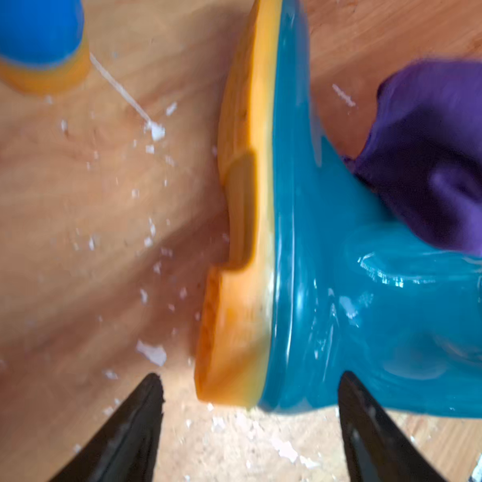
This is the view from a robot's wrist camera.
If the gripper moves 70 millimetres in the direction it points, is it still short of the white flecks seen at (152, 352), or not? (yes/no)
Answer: No
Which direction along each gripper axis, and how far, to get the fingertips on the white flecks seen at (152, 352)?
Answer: Left 57 millimetres / down 45 millimetres / forward 52 millimetres
